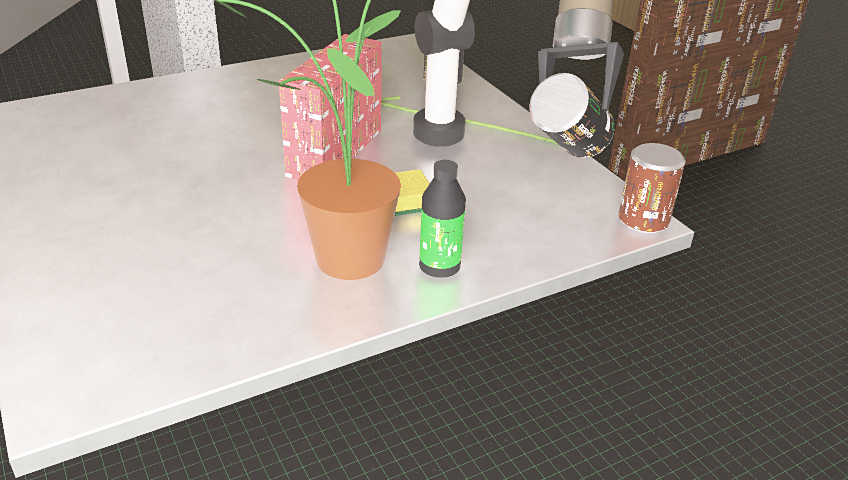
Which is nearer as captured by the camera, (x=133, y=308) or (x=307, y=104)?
(x=133, y=308)

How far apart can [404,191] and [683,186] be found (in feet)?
7.16

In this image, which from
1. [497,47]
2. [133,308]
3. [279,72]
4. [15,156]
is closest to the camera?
[133,308]

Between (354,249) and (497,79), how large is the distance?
2949mm

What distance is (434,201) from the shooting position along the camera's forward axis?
3.315 ft

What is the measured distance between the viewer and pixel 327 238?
1.01 m

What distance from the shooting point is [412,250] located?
111.7 centimetres

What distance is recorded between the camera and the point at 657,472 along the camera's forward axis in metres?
2.00

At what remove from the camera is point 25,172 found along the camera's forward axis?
4.078 ft

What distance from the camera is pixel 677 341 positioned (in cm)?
239.2

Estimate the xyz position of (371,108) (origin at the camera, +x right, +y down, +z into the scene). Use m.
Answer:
(-0.085, -0.214, 1.330)

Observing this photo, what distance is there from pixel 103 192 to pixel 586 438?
4.493ft

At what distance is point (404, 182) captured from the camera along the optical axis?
120.2cm

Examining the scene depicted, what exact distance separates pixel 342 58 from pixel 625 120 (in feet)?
7.49

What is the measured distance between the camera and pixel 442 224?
1022mm

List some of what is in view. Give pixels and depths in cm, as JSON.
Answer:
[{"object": "can", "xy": [571, 115], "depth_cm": 95.8}, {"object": "bottle", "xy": [442, 222], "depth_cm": 102.0}]

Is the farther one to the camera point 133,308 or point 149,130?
point 149,130

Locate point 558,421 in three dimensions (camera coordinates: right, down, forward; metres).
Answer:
(0.349, 0.470, 2.123)
